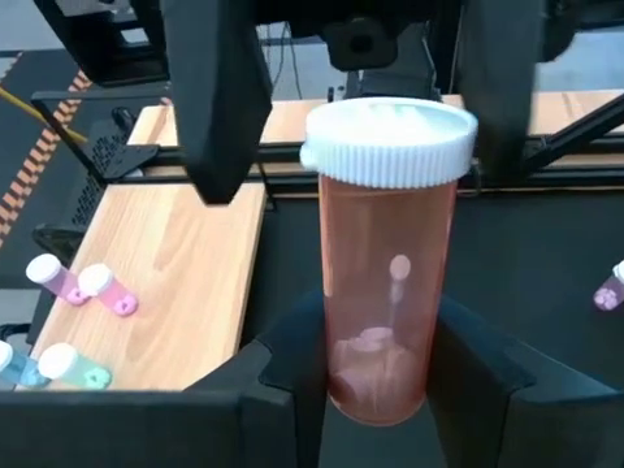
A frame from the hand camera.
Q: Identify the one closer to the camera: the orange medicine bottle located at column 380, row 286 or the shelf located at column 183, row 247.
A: the orange medicine bottle
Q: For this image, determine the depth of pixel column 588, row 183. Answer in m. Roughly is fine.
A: roughly 0.49 m
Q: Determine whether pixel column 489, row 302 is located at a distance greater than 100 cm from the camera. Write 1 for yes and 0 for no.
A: 0
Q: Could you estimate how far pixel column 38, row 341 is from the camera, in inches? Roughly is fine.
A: roughly 16 in
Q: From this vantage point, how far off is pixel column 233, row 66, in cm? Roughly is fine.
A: roughly 8 cm
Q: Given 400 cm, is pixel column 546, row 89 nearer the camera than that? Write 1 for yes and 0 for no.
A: 1
